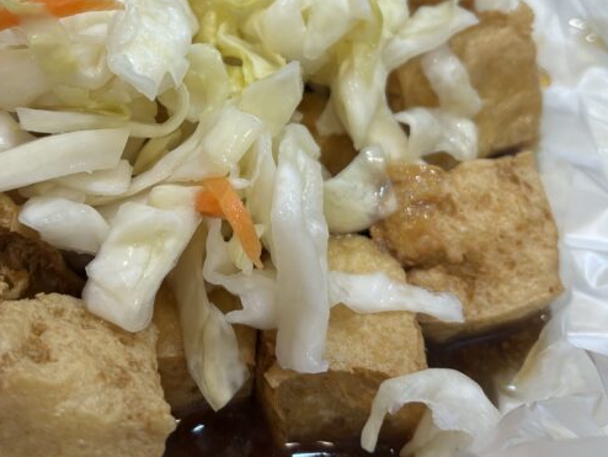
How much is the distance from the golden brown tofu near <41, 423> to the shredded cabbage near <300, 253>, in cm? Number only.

5.1

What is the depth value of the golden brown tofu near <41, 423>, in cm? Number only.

20.5

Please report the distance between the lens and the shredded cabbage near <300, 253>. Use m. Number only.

0.229

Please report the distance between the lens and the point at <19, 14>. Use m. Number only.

0.234

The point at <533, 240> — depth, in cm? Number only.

25.3

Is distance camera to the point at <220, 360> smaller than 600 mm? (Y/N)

Y

